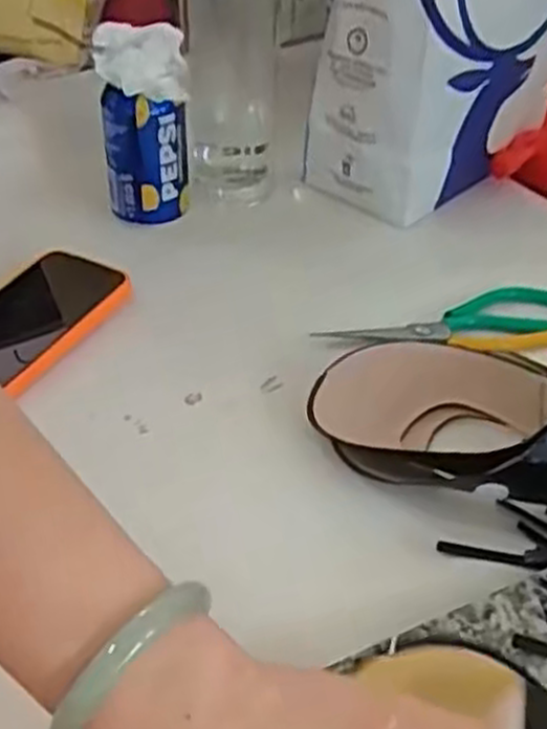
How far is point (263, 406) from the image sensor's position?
553mm

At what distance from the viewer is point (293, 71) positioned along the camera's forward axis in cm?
76.1

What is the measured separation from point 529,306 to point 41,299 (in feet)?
1.21

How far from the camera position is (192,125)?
0.77 metres

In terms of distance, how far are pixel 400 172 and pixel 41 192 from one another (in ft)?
1.07

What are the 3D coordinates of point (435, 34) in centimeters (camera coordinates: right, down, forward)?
(11.6, -23.6, 65.0)

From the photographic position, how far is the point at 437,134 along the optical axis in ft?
2.29

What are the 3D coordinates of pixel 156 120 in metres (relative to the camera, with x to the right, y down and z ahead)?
(-0.091, -0.183, 0.664)

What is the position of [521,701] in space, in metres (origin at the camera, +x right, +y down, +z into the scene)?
(0.090, 0.123, 0.292)

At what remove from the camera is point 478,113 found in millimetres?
717

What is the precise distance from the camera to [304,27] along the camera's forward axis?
909 millimetres

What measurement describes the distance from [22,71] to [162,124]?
231 millimetres

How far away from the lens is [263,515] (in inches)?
18.99

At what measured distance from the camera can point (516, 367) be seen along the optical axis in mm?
505

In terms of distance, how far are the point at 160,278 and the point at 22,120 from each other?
239mm

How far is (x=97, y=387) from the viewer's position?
0.55m
